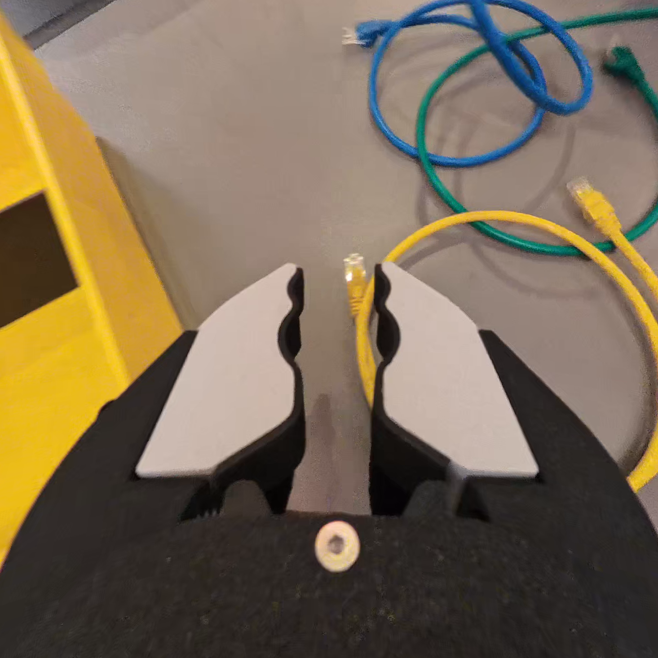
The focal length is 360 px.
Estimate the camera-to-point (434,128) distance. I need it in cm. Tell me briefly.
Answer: From the viewpoint of this photo, point (434,128) is 24.9 cm away.
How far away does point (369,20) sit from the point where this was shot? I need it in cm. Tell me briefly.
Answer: The distance from the camera to point (369,20) is 26.1 cm.
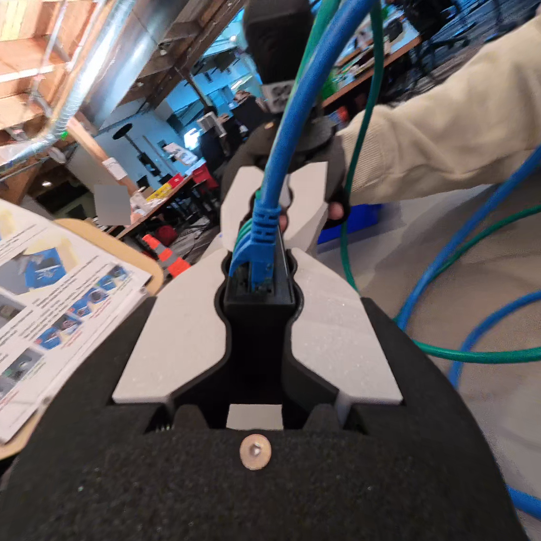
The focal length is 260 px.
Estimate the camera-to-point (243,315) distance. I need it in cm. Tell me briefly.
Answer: From the viewpoint of this photo, point (243,315) is 8.5 cm away.
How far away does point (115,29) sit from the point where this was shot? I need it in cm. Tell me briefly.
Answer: The distance from the camera to point (115,29) is 335.4 cm.
